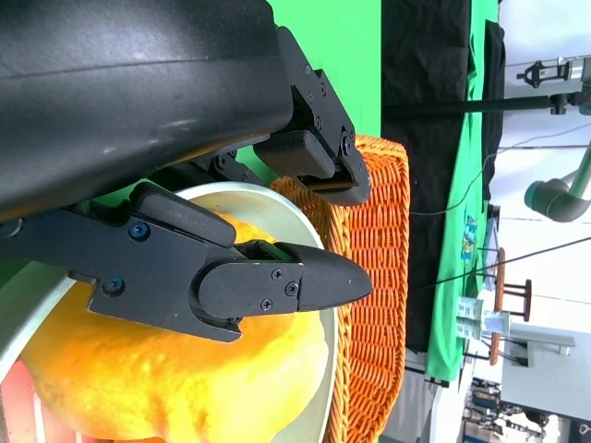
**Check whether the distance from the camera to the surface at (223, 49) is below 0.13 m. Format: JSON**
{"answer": true}

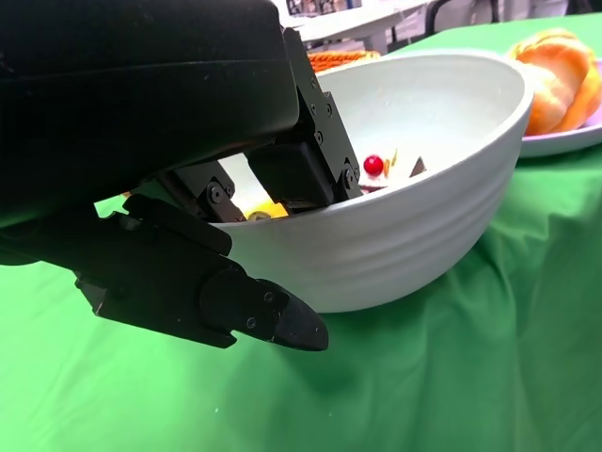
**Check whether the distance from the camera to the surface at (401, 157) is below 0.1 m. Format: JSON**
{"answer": false}

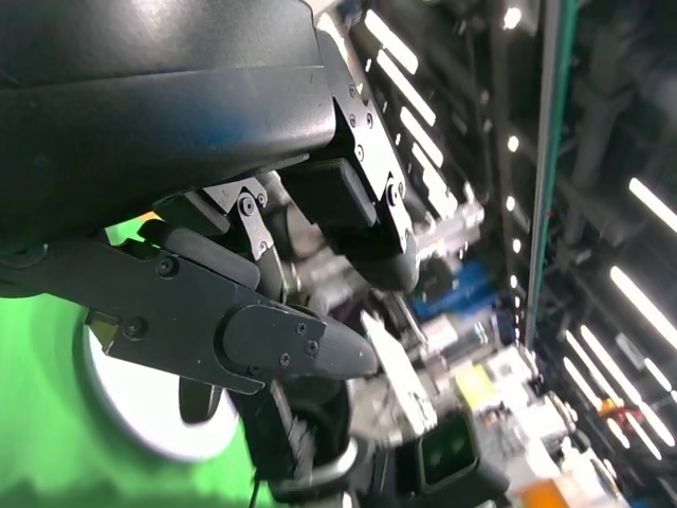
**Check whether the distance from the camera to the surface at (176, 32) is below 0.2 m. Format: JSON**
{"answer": true}

